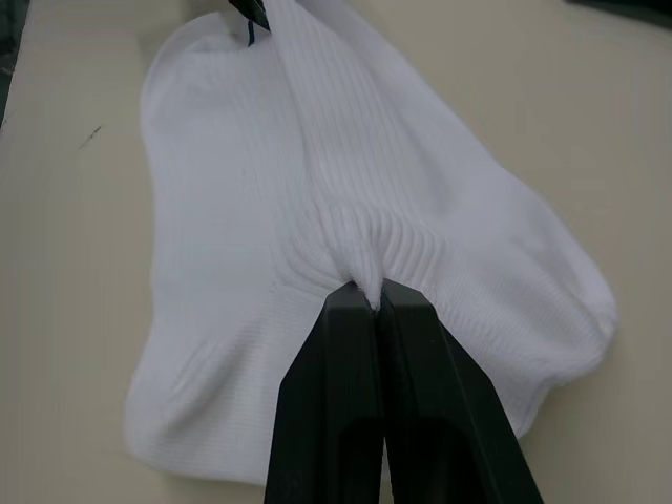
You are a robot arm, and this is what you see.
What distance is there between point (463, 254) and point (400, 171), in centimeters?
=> about 3.2 cm
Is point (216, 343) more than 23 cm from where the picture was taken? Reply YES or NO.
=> NO
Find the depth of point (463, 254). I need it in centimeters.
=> about 11.1 cm
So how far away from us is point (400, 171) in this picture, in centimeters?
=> about 12.5 cm
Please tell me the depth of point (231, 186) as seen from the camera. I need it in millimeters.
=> about 135 mm
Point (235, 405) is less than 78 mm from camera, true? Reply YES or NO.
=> NO
